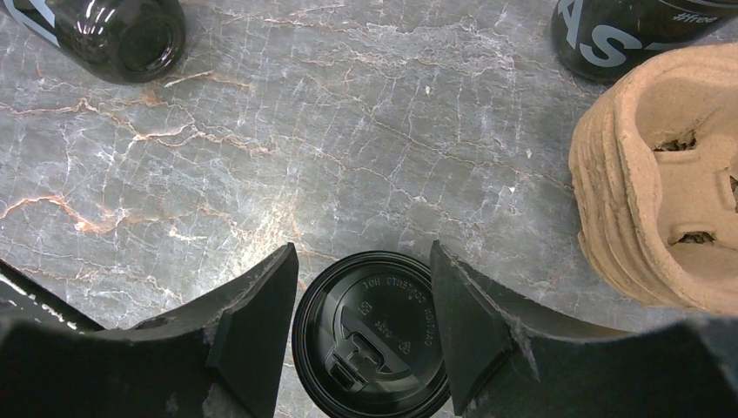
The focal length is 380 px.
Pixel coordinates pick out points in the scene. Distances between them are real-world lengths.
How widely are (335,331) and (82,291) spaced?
0.160 m

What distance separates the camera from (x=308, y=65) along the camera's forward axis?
0.795 ft

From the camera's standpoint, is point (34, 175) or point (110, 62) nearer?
point (110, 62)

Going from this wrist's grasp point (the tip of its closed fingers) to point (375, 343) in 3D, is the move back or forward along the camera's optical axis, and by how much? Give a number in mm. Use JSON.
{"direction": "forward", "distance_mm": 59}

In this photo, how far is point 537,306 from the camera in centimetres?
8.7

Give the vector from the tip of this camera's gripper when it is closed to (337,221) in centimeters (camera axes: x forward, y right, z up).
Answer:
(7.7, -1.6, 1.0)

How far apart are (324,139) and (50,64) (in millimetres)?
198

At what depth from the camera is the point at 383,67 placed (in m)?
0.239

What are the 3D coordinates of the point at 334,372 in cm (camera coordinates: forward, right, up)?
(20.6, -1.8, -8.9)

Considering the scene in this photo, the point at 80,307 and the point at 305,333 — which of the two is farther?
the point at 80,307

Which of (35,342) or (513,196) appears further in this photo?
(513,196)

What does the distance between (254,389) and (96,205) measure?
21.0cm

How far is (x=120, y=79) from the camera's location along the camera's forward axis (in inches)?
8.60

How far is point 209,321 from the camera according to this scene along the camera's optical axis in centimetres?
7.4

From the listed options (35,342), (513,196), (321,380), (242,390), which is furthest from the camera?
(513,196)

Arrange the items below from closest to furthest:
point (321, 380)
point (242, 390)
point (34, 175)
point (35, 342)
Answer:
point (35, 342)
point (242, 390)
point (321, 380)
point (34, 175)

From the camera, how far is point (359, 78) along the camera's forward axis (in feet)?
0.784

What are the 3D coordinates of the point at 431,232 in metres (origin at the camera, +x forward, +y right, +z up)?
(0.222, 0.038, -0.013)

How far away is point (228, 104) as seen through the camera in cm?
24.2

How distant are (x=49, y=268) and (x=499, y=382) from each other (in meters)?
0.276

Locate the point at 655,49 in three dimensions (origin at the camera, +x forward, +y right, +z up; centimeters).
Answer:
(17.7, 13.7, 7.6)

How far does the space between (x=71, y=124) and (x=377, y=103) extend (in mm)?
202

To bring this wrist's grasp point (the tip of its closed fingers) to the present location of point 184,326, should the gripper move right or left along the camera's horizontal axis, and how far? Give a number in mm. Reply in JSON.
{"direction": "left", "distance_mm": 32}

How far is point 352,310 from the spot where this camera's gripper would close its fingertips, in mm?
76

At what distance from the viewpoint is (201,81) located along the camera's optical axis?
24.6 cm

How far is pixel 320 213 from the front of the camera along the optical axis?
228 millimetres

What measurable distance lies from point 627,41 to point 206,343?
21.5 centimetres
